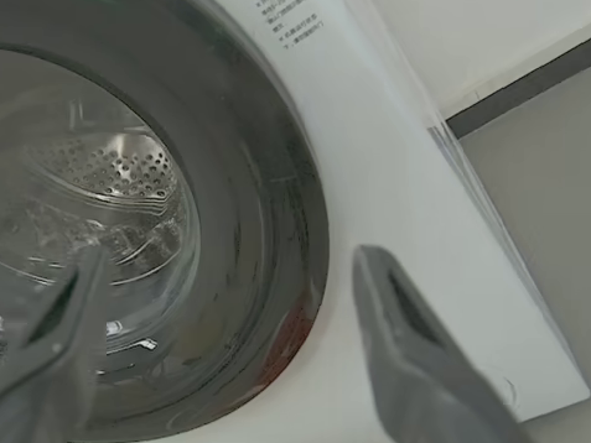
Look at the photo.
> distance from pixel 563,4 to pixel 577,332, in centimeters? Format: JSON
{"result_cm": 54.2}
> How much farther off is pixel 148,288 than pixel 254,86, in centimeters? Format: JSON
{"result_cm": 18.0}
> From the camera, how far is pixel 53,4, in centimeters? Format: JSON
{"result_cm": 35.9}
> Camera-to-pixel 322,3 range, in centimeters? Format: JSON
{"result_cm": 39.5}
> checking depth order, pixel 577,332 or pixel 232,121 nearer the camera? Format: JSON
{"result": "pixel 232,121"}
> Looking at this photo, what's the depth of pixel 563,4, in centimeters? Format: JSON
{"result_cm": 99.3}
